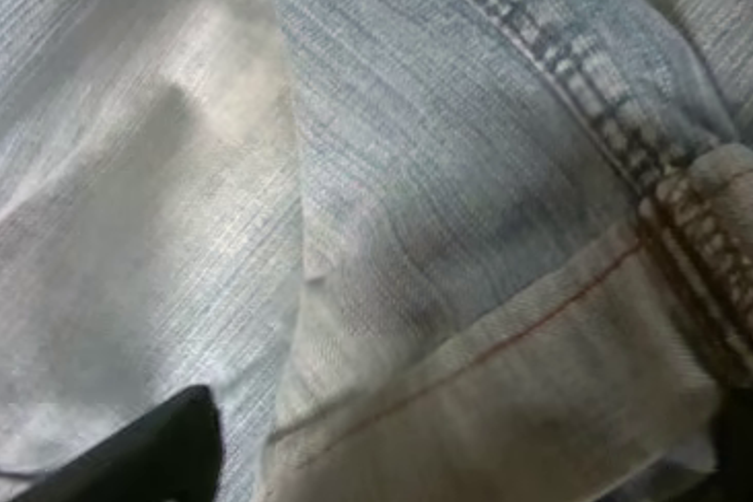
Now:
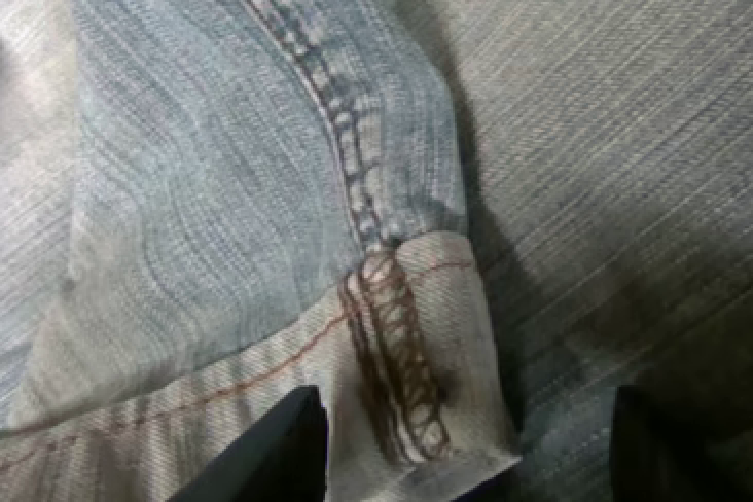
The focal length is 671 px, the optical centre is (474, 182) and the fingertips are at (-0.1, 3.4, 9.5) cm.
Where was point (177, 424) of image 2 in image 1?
[466, 386]
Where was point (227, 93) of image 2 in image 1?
[444, 75]
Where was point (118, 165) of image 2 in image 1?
[357, 163]
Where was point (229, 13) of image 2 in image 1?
out of view
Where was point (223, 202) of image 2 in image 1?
[466, 174]
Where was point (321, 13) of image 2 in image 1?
out of view
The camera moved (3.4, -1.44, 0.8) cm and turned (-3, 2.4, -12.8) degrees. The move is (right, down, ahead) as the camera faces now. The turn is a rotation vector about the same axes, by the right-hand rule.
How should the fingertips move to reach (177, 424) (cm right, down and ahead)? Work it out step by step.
Match in image 1: (466, 386)
Lens distortion: small
Without the rotation = (466, 386) rotated by (3, -2.4, 12.8) degrees = (398, 339)
Parallax in x = 398 − 177 = 221 px
Pixels from centre = 398 − 474 = -76 px
Depth = (focal length × move right − pixels from centre × move ahead) ÷ parallax = (671 × 3.4 − (-76) × 0.8) ÷ 221 = (2281.4 − (-60.8)) ÷ 221 = 2342.2 ÷ 221 = 10.6 cm
Right of the camera = (x − centre x) × depth ÷ focal length = (177 − 474) × 10.6 ÷ 671 = -4.7 cm
Down from the camera = (y − centre y) × depth ÷ focal length = (424 − 182) × 10.6 ÷ 671 = 3.8 cm
Offset = (right, down, depth) − fingertips = (-4.7, 3.8, 10.6) − (-0.1, 3.4, 9.5) = (-4.6, 0.4, 1.1) cm
Would the fingertips close on that exact spot? maybe
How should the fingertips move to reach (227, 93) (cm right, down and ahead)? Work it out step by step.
Match in image 1: (444, 75)
Lens distortion: small
Without the rotation = (444, 75) rotated by (3, -2.4, 12.8) degrees = (444, 31)
Parallax in x = 444 − 227 = 217 px
Pixels from centre = 444 − 474 = -30 px
Depth = (focal length × move right − pixels from centre × move ahead) ÷ parallax = (671 × 3.4 − (-30) × 0.8) ÷ 217 = (2281.4 − (-24)) ÷ 217 = 2305.4 ÷ 217 = 10.6 cm
Right of the camera = (x − centre x) × depth ÷ focal length = (227 − 474) × 10.6 ÷ 671 = -3.9 cm
Down from the camera = (y − centre y) × depth ÷ focal length = (93 − 182) × 10.6 ÷ 671 = -1.4 cm
Offset = (right, down, depth) − fingertips = (-3.9, -1.4, 10.6) − (-0.1, 3.4, 9.5) = (-3.8, -4.8, 1.1) cm
Would the fingertips close on that exact spot? no
